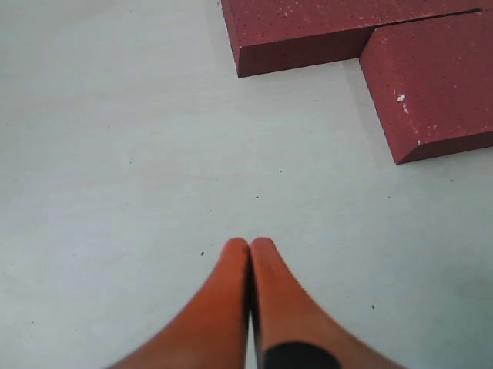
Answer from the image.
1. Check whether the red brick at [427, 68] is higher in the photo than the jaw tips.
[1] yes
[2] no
1
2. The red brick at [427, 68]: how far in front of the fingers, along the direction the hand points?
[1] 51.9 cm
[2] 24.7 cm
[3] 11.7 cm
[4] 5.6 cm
2
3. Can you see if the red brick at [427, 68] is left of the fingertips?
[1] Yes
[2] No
2
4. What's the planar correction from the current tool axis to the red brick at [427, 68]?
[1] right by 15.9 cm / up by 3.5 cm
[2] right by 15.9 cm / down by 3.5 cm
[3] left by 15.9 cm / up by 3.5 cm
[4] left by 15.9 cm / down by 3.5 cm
1
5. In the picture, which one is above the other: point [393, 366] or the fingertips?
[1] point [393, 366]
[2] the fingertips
2
